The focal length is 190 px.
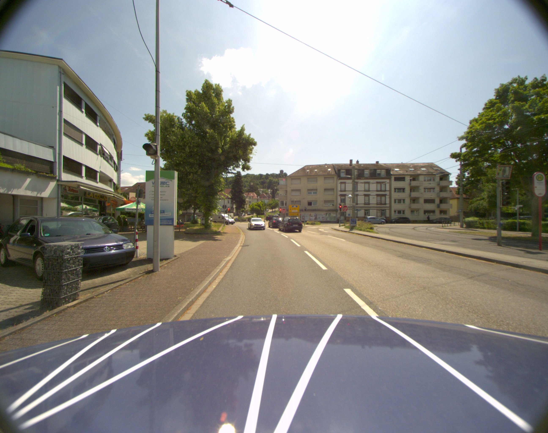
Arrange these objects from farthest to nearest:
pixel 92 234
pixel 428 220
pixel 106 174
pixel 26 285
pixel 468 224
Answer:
1. pixel 428 220
2. pixel 468 224
3. pixel 106 174
4. pixel 92 234
5. pixel 26 285

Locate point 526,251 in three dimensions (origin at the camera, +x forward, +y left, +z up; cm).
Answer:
(936, -1221, -161)

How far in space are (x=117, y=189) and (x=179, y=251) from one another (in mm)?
23074

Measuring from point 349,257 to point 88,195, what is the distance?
21.2 m

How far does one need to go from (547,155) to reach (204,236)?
81.5ft

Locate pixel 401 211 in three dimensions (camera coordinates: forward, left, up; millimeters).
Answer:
(50910, -33408, 1947)

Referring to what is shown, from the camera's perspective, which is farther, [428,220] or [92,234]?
[428,220]

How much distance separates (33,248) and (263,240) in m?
10.2

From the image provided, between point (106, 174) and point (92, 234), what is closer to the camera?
point (92, 234)

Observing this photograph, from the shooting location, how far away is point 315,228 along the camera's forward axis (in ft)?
84.2

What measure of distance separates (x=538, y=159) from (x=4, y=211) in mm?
35949

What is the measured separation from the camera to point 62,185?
13.2 metres

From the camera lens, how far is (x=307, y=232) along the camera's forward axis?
20090 millimetres

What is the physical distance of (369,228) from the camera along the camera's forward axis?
1863 cm

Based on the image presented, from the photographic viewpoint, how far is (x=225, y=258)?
7.96m

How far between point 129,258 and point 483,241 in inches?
792

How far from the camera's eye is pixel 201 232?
16240 mm

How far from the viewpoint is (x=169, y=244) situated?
6.60 meters

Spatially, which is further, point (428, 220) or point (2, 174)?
point (428, 220)

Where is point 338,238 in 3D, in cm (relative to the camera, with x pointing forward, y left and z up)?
(1400, -463, -144)

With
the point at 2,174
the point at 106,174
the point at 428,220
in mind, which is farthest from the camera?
the point at 428,220

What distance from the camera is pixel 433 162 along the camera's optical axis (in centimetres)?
5243

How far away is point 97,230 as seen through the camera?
5.84 meters
